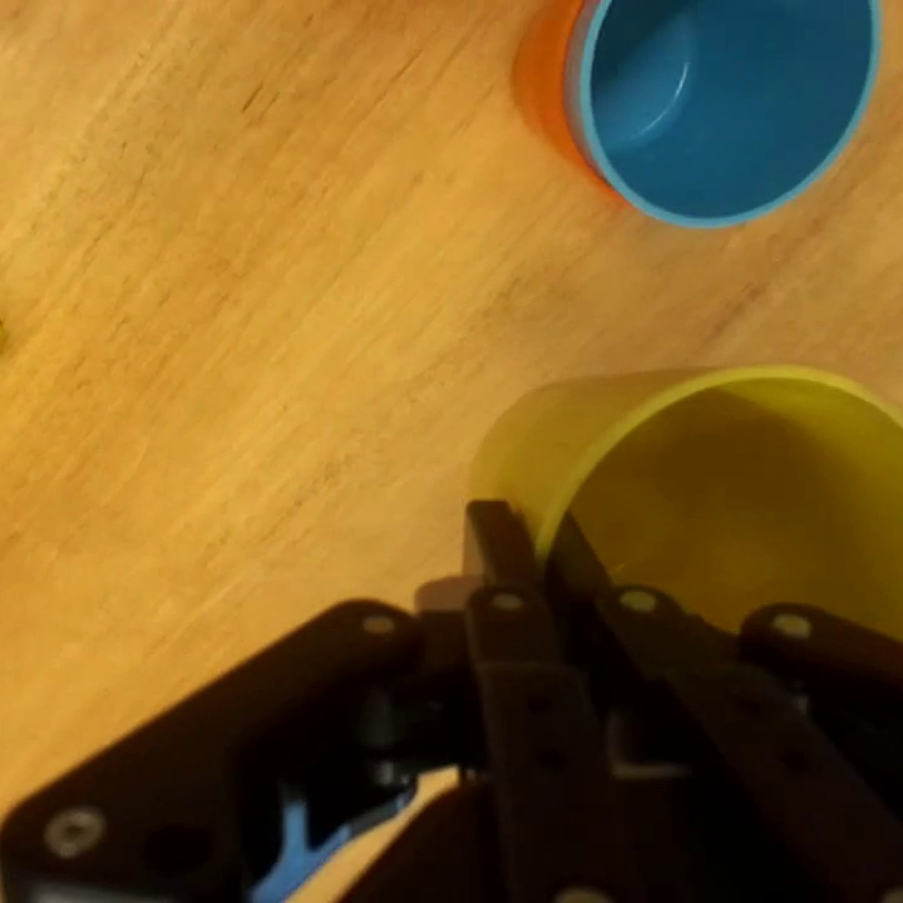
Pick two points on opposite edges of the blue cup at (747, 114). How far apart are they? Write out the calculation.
Actual size ≈ 7.5 cm
Edge pixels: (571, 114), (862, 114)
Apparent size = 862 - 571 = 291 px
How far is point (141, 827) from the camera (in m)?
0.086
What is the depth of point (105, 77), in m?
0.314
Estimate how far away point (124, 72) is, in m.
0.314
